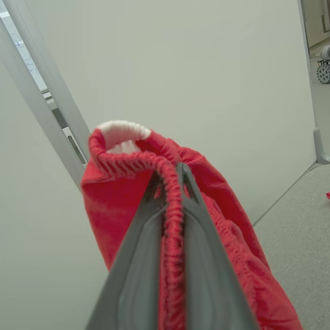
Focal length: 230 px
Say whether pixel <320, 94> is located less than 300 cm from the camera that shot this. Yes.
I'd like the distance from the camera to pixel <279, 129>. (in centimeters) 90.1 cm, roughly.
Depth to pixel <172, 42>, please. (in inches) Depth: 23.1 in.
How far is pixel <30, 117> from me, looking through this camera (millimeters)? I'd estimate 448 mm.
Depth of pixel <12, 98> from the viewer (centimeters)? About 42.5 cm.
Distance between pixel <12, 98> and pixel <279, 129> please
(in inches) About 35.5 in.
